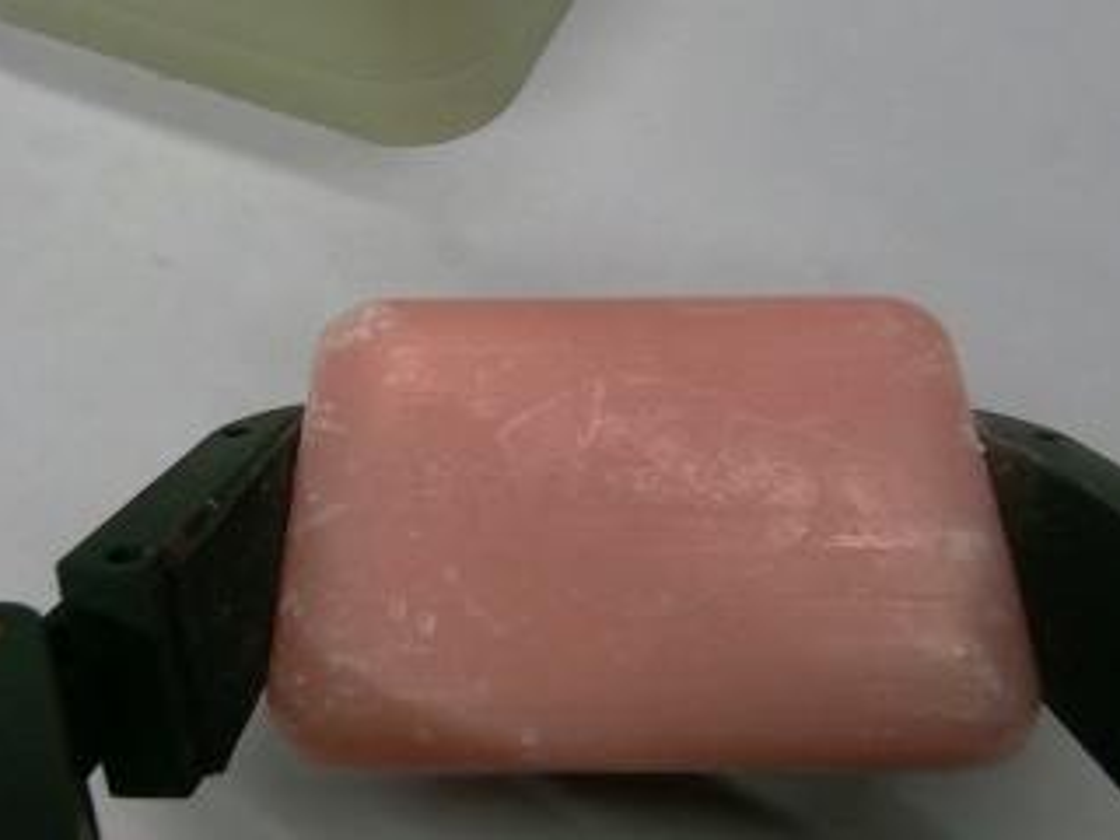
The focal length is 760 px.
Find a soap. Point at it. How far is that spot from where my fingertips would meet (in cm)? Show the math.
Where the fingertips would meet: at (622, 463), depth ≈ 11.2 cm
Soap: at (649, 568), depth ≈ 7.2 cm
Forward = object depth − fingertip depth = 7.2 − 11.2 = -4.0 cm
Right of the fingertips ≈ -0.1 cm
Down from the fingertips ≈ 0.7 cm
Distance = √(forward² + right² + down²) = √((-4.0)² + (-0.1)² + 0.7²) = 4.1 cm
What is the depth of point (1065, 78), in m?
0.142
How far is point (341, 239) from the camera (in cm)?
12.9
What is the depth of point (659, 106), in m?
0.140
